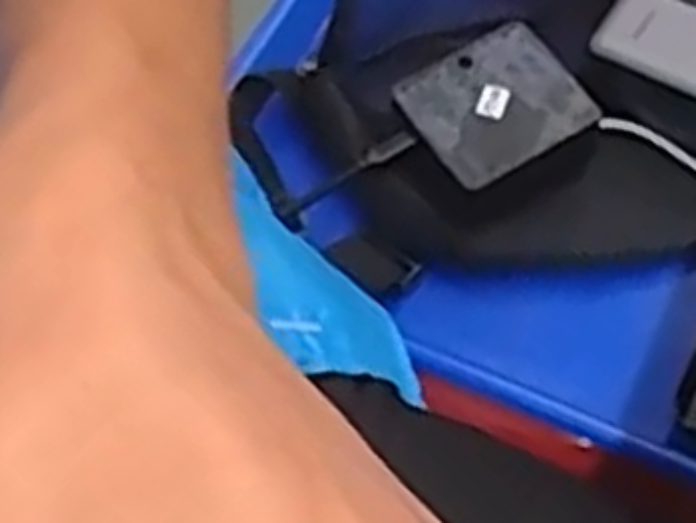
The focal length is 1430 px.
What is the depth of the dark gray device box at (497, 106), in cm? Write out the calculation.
Endpoints: (424, 144), (563, 64)
Real span ~ 7.6 cm
Apparent span = sqrt((563 - 424)**2 + (144 - 64)**2) = 160 px
Depth = focal length * real span / apparent span = 1430 * 7.6 / 160 = 67.9 cm
